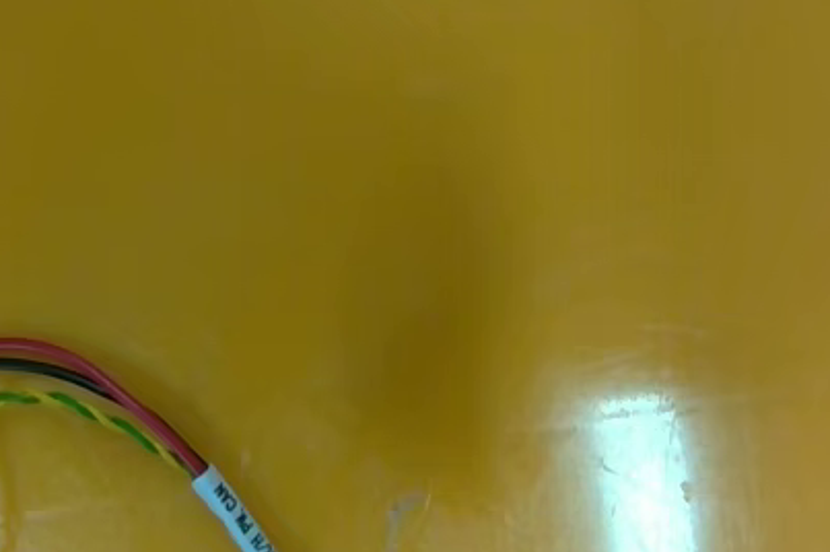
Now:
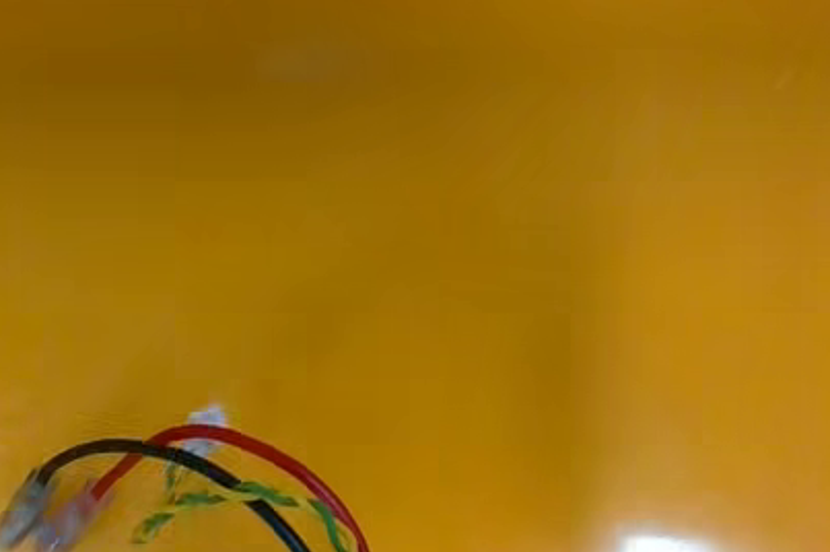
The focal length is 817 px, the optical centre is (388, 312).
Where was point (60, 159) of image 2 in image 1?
out of view
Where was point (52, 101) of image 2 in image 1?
out of view
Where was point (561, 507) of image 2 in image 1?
[413, 118]
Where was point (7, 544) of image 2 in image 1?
out of view
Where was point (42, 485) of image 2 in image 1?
out of view
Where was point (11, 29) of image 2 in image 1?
out of view
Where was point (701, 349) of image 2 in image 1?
out of view
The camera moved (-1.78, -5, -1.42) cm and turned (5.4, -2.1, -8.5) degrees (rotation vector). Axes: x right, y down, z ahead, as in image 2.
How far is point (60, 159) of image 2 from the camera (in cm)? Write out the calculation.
Same point in image 1: out of view, so can't triangulate
Depth ≈ 13.6 cm
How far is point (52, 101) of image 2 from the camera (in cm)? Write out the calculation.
Same point in image 1: out of view, so can't triangulate
Depth ≈ 13.5 cm
